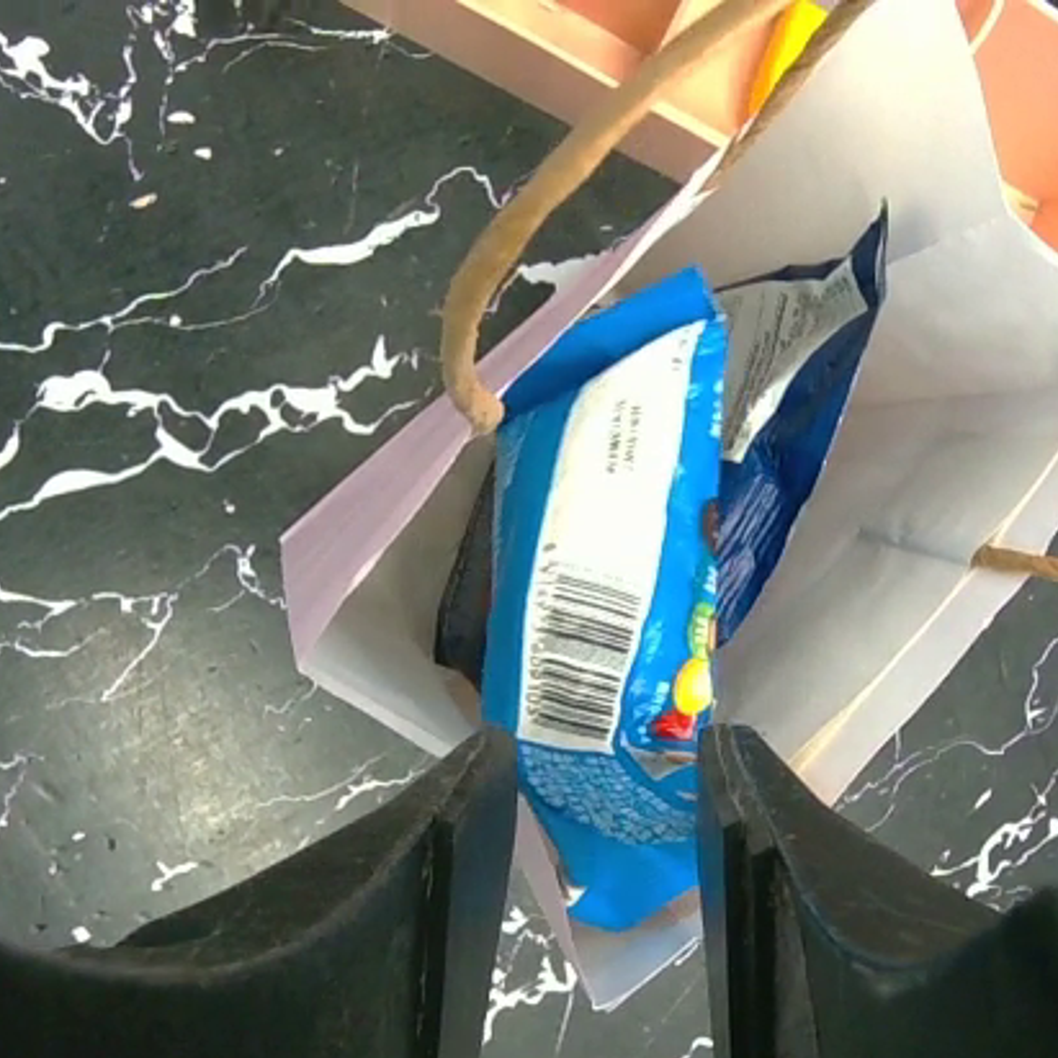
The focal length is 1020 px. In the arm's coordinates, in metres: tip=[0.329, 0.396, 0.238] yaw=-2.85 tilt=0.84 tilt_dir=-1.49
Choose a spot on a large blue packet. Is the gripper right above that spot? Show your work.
Large blue packet: at (598, 593)
Spot straight below the gripper: (577, 715)
Offset right in the image ≈ 0.003 m
Offset up in the image ≈ 0.021 m
Image right, in the arm's axes = (cos(yaw), sin(yaw)) = (cos(-2.85), sin(-2.85)) = (-0.958, -0.287)
Image up, in the arm's axes = (-sin(yaw), cos(yaw)) = (0.287, -0.958)
Move = offset right × image right + offset up × image up = 0.003 × (-0.958, -0.287) + 0.021 × (0.287, -0.958) = (0.003, -0.021) m
New position = tip + move = (0.329, 0.396) + (0.003, -0.021) = (0.332, 0.375) m
Length of the move = √(0.003² + (-0.021)²) = 0.021 m
Lined up (within 0.02 m)? 0.021 ≥ 0.02, so no
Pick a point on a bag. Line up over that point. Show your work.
Bag: at (946, 387)
Spot straight below the gripper: (577, 715)
Offset right in the image ≈ 0.083 m
Offset up in the image ≈ 0.064 m
Image right, in the arm's axes = (cos(yaw), sin(yaw)) = (cos(-2.85), sin(-2.85)) = (-0.958, -0.287)
Image up, in the arm's axes = (-sin(yaw), cos(yaw)) = (0.287, -0.958)
Move = offset right × image right + offset up × image up = 0.083 × (-0.958, -0.287) + 0.064 × (0.287, -0.958) = (-0.061, -0.085) m
New position = tip + move = (0.329, 0.396) + (-0.061, -0.085) = (0.268, 0.311) m
Length of the move = √((-0.061)² + (-0.085)²) = 0.105 m
Already lined up (within 0.02 m)? 0.105 ≥ 0.02, so no
